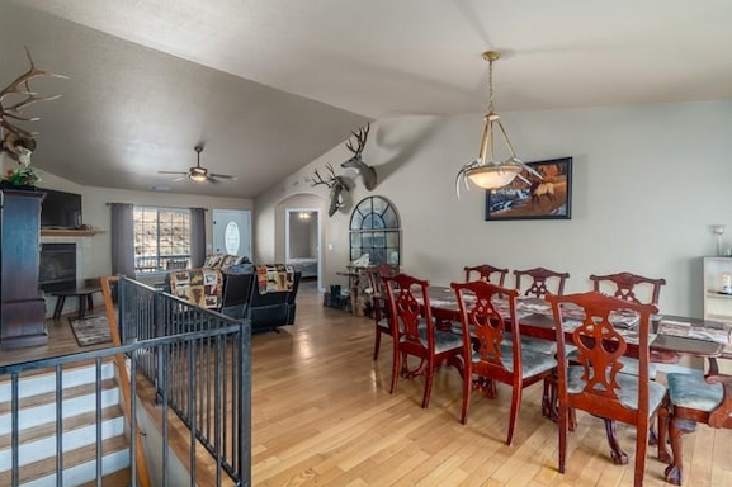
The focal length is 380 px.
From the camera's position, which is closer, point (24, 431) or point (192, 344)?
point (192, 344)

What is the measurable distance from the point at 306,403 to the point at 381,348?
161 centimetres

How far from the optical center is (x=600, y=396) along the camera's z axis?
215 centimetres

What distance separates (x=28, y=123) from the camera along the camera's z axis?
5.11m

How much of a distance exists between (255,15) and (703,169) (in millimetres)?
4216

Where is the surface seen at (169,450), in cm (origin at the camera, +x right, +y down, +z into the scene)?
(-134, 141, 256)

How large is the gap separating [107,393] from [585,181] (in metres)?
5.43

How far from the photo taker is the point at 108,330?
490 cm

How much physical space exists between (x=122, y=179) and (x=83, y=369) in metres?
4.94

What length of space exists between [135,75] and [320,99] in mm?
2187

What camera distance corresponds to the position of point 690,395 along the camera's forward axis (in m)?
2.10

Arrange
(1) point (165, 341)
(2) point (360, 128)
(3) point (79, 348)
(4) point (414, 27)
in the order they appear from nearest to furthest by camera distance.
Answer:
1. (1) point (165, 341)
2. (4) point (414, 27)
3. (3) point (79, 348)
4. (2) point (360, 128)

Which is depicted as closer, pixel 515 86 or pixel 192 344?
pixel 192 344

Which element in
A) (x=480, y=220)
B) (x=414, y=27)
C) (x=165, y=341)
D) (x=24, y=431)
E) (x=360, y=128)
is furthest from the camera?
(x=360, y=128)

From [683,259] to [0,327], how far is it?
22.8ft

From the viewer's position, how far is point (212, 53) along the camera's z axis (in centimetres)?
342

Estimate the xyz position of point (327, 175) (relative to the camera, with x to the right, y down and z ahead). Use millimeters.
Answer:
(-783, -1393, 7699)

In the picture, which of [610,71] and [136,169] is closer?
[610,71]

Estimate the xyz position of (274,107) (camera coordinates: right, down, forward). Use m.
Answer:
(-1.38, -2.06, 5.65)

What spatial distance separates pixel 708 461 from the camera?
2345mm

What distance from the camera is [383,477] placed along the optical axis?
7.10 feet

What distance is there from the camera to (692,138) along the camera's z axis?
146 inches

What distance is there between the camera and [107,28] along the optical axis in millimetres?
3300
